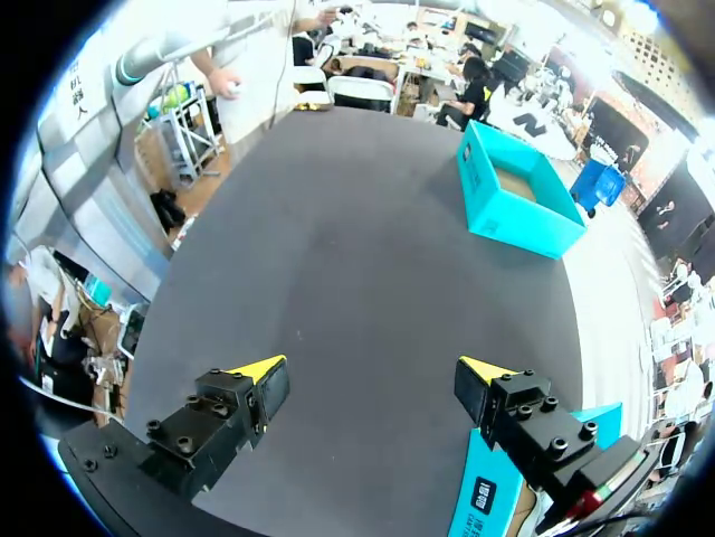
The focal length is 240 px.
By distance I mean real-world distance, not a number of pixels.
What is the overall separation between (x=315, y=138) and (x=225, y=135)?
0.508 m

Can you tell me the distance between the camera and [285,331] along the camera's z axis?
35.1 cm

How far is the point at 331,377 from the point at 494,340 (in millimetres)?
295

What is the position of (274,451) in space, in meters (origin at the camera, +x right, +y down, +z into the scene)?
(-0.148, 0.262, 0.255)

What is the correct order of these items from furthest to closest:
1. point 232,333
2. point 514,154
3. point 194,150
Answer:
point 194,150, point 514,154, point 232,333

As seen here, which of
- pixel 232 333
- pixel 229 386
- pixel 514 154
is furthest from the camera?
pixel 514 154

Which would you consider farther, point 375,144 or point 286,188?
point 375,144

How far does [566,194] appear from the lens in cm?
46.5

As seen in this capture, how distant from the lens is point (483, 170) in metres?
0.457

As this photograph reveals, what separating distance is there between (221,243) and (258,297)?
16.2 cm

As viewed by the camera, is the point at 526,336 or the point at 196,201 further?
the point at 196,201

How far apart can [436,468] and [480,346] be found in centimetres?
22.7

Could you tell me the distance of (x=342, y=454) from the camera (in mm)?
269

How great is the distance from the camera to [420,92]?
2.511 m

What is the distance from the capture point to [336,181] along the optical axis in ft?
1.753

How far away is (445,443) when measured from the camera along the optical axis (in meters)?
0.289

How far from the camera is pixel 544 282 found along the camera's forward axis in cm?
46.9

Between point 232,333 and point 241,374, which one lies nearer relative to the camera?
point 241,374

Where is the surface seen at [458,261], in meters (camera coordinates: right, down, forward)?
(0.175, -0.029, 0.461)

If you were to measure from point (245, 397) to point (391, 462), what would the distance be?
0.322 metres

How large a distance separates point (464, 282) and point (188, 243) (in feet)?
1.965

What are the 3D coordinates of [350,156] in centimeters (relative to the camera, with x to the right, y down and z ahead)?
(-6.4, -33.2, 59.5)

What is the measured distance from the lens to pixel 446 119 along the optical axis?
1701 mm
